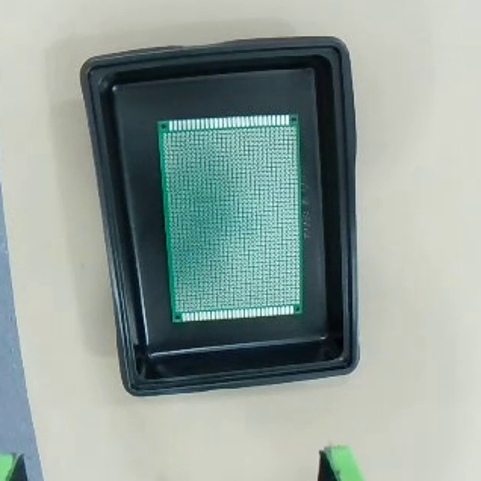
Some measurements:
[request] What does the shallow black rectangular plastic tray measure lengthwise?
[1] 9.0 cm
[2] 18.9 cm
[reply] [2]
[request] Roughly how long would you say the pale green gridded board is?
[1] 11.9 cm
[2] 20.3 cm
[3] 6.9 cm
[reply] [1]
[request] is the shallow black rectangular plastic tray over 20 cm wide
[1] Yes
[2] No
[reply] [2]
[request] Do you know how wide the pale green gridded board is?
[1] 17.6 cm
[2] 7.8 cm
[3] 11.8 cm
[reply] [2]
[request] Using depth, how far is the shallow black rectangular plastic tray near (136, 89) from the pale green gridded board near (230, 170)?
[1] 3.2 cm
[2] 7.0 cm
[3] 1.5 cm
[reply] [2]
